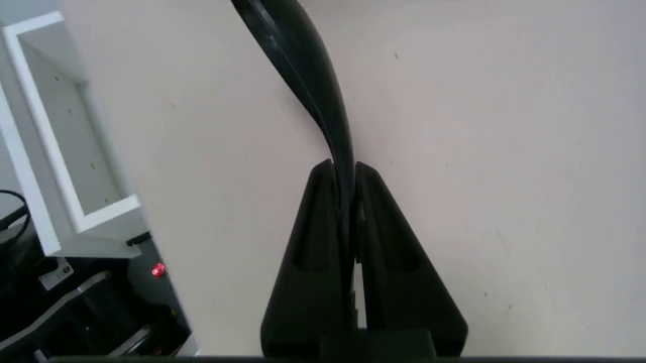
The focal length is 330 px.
(1) Guess how far the spoon @ [302, 75] is from the lens. Use centimeters. Digits only.
Solution: 9.4
(2) distance from camera to pixel [393, 164] (centimeters)? Digits only.
Solution: 17.6
(3) 30 cm: is pixel [25, 95] farther than that from the camera?
Solution: Yes.
(4) Need depth of pixel [29, 104] from the camera. Use centimeters. Digits only.
Solution: 45.0
(5) Can you tell how far pixel [234, 304] is from the camera (centimeters)? Digits only.
Solution: 15.1
(6) Please verify whether the lens is less than 8 cm from pixel [164, 64].
Solution: No.
